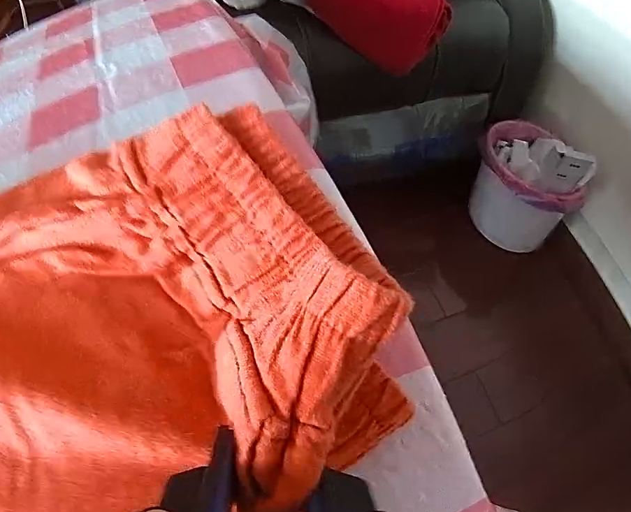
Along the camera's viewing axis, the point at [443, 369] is 76 cm out.
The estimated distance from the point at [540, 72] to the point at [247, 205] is 97 cm.
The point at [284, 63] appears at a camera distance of 55 cm.
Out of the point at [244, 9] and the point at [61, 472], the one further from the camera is the point at [244, 9].
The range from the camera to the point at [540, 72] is 84 cm.
